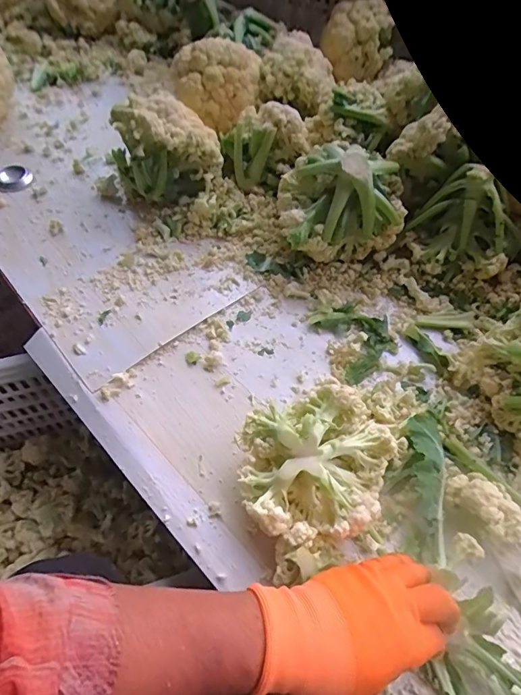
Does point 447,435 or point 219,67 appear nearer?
point 447,435

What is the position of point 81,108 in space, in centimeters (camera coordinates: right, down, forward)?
(-34.4, -45.9, 82.6)

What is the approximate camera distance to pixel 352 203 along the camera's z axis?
0.569 metres

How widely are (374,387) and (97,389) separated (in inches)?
13.12

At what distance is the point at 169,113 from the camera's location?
0.589 meters

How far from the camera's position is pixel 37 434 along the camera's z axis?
760 millimetres

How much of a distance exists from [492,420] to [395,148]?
1.237 ft

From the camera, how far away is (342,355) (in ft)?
1.788

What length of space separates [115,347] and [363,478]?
13.30 inches

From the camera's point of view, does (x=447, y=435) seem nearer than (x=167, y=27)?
Yes

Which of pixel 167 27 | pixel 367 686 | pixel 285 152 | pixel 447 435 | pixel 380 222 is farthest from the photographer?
pixel 167 27

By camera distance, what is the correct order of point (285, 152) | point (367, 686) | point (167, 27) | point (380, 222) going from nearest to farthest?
point (367, 686) < point (380, 222) < point (285, 152) < point (167, 27)

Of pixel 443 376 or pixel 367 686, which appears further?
pixel 443 376

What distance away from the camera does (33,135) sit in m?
0.802

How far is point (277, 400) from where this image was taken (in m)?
0.521

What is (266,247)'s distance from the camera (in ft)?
2.094

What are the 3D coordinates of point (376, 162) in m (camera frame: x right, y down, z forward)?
(0.150, -0.239, 0.554)

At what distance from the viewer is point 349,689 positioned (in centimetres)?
27.9

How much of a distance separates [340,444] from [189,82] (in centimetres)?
60.1

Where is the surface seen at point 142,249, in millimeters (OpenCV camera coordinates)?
(-175, -144, 634)

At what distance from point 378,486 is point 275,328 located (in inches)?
9.59

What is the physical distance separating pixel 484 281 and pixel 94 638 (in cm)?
58.6

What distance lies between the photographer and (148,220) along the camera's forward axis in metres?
0.664
